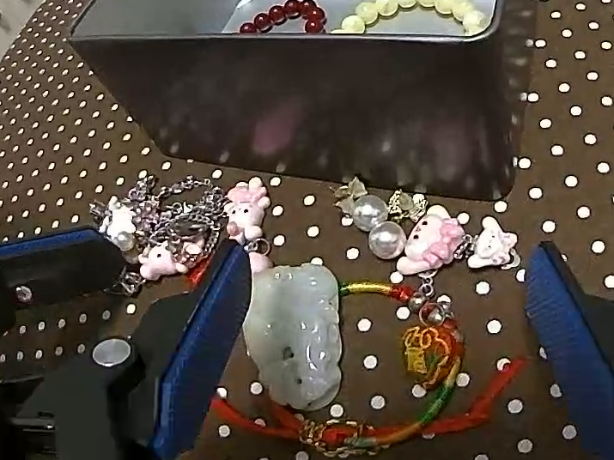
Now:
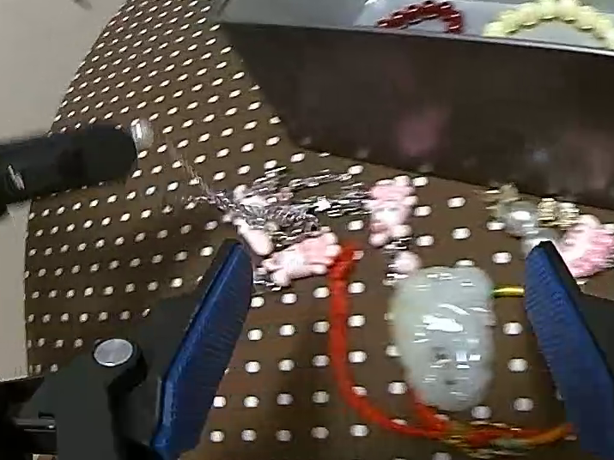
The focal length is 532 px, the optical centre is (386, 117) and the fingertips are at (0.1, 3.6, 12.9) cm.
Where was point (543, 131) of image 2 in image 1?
[390, 123]
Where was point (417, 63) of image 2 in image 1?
[268, 64]
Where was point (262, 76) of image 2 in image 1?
[123, 90]
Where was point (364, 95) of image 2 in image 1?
[221, 100]
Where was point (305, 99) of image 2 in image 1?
[168, 108]
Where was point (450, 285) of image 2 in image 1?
[295, 284]
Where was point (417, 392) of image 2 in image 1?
[272, 392]
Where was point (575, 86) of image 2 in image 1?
[419, 75]
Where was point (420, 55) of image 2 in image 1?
[270, 56]
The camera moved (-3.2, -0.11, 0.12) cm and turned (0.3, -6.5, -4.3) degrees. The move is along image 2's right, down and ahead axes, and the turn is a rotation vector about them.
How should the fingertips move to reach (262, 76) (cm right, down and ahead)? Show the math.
Same point in image 1: (123, 90)
Lens distortion: too large to triangulate
Estimated depth ~ 18.3 cm
Right of the camera = (x - centre x) * depth / focal length = (262 - 386) * 18.3 / 532 = -4.3 cm
Down from the camera = (y - centre y) * depth / focal length = (76 - 117) * 18.3 / 532 = -1.4 cm
From the fingertips = (right, down, depth) - fingertips = (-4.3, -1.4, 18.3) - (0.1, 3.6, 12.9) = (-4.4, -5.0, 5.4) cm
Is that point where the fingertips would close? no
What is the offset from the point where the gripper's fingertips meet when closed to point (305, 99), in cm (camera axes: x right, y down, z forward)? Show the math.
Same point in image 1: (168, 108)
Lens distortion: too large to triangulate
Estimated depth ~ 18.4 cm
Right of the camera = (x - centre x) * depth / focal length = (305 - 386) * 18.4 / 532 = -2.8 cm
Down from the camera = (y - centre y) * depth / focal length = (99 - 117) * 18.4 / 532 = -0.6 cm
From the fingertips = (right, down, depth) - fingertips = (-2.8, -0.6, 18.4) - (0.1, 3.6, 12.9) = (-2.9, -4.2, 5.5) cm
Is that point where the fingertips would close? no
